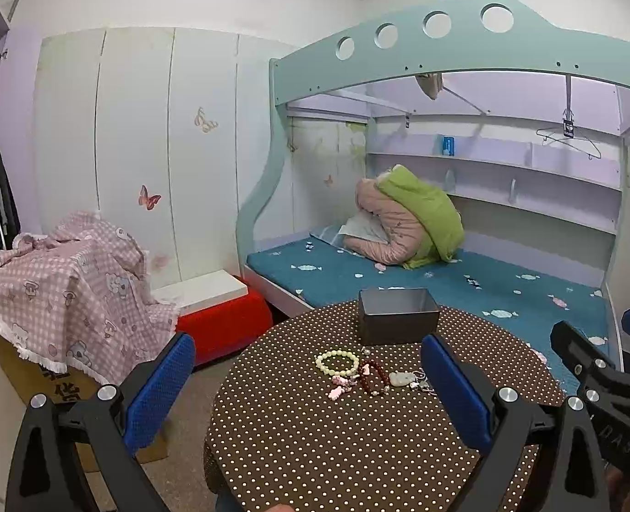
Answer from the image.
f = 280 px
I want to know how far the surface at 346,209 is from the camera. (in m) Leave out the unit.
2.16
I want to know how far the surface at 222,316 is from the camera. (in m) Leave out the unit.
1.30
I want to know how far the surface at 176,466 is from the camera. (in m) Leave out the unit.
0.76
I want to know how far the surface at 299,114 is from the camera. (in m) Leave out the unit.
1.65
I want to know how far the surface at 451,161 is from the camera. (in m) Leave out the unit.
1.65
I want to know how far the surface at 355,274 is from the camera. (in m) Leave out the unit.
1.46
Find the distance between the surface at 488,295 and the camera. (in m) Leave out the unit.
1.16
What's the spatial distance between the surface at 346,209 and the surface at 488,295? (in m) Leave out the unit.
1.29
